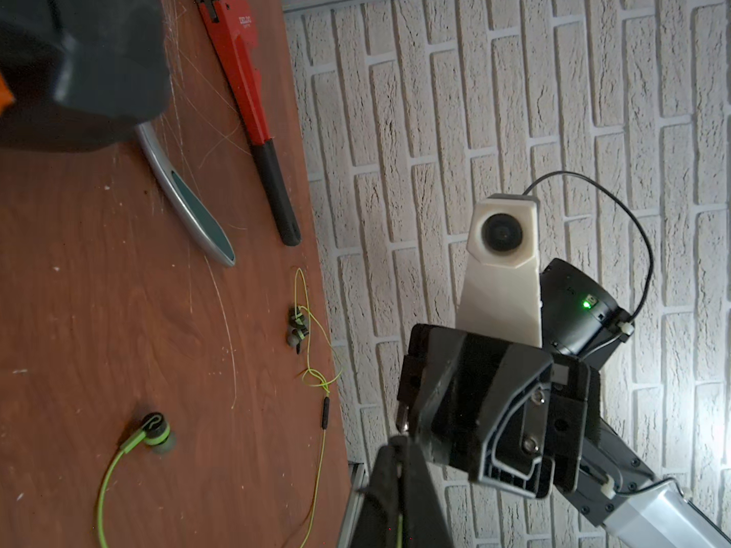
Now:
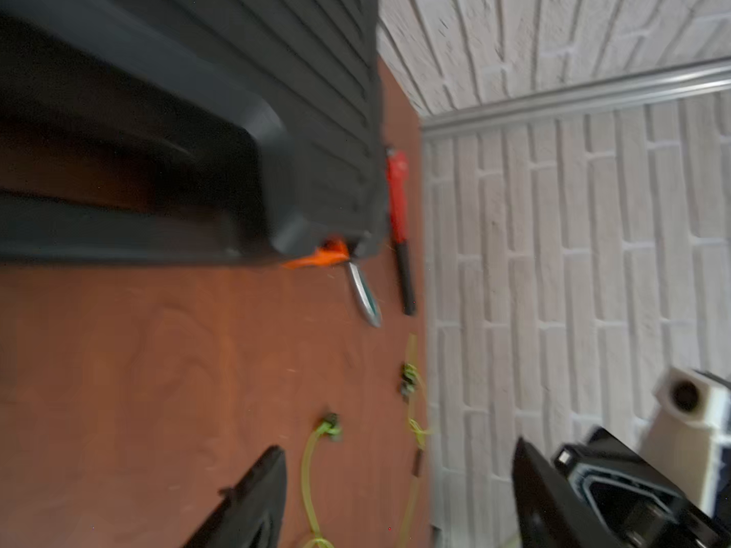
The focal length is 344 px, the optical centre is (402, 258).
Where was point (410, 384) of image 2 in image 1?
[300, 330]
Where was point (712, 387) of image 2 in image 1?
moved
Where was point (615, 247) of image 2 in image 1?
[520, 144]
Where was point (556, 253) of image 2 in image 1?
[461, 155]
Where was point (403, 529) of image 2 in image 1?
[314, 492]
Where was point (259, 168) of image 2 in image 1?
moved
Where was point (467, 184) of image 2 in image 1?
[354, 76]
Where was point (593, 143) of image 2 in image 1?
[494, 17]
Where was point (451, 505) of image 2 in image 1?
[370, 438]
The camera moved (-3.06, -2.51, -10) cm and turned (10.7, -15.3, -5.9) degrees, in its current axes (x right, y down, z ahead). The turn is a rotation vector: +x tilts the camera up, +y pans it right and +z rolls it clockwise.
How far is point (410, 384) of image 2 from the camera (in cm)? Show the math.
Match in image 1: (300, 330)
Lens distortion: small, but non-square pixels can throw off triangulation
Depth by eye ≈ 48.2 cm
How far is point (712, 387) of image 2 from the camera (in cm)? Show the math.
Match in image 1: it moved, so can't triangulate
Depth by eye ≈ 24.7 cm
